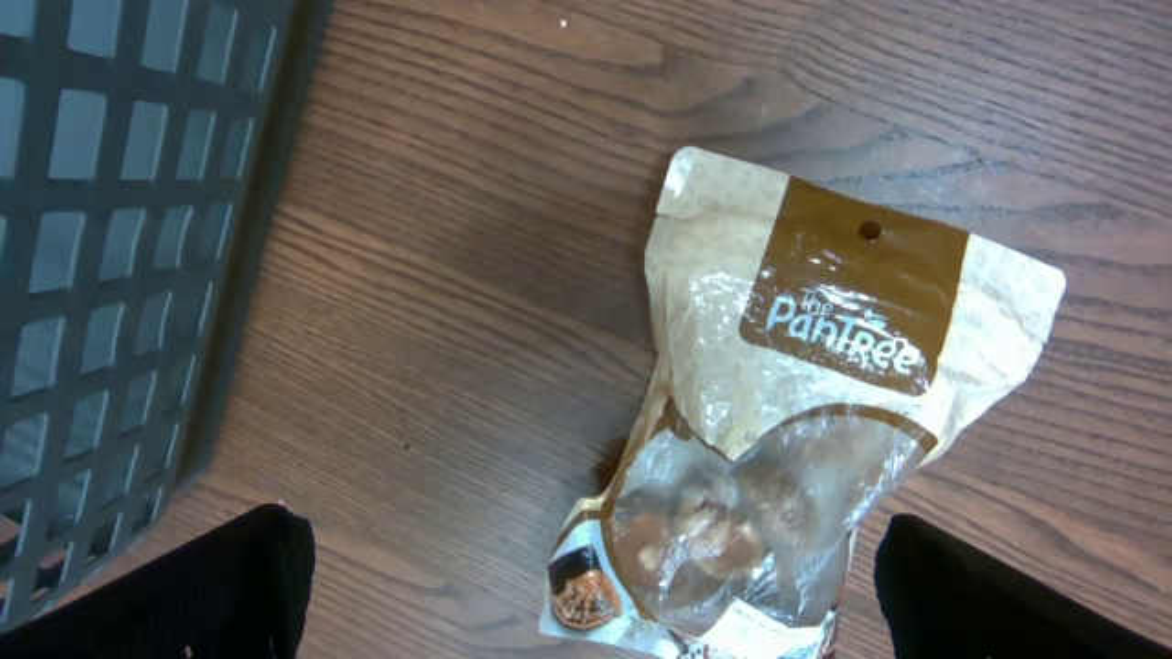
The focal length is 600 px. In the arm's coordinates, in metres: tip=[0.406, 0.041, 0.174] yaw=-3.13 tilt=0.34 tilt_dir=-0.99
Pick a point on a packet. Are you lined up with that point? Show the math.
Packet: pixel (852, 321)
Spot straight below the gripper: (656, 345)
Gap right in the image ≈ 0.070 m
Gap up in the image ≈ 0.018 m
Image right, in the arm's axes = (cos(yaw), sin(yaw)) = (cos(-3.13), sin(-3.13)) = (-1.000, -0.012)
Image up, in the arm's axes = (-sin(yaw), cos(yaw)) = (0.012, -1.000)
Move = gap right * image right + gap up * image up = 0.070 * (-1.000, -0.012) + 0.018 * (0.012, -1.000) = (-0.070, -0.019) m
Goal = tip + move = (0.406, 0.041) + (-0.070, -0.019) = (0.336, 0.022) m
Distance to move = sqrt((-0.070)^2 + (-0.019)^2) = 0.073 m
Lined up (within 0.02 m)? 0.073 >= 0.02, so no
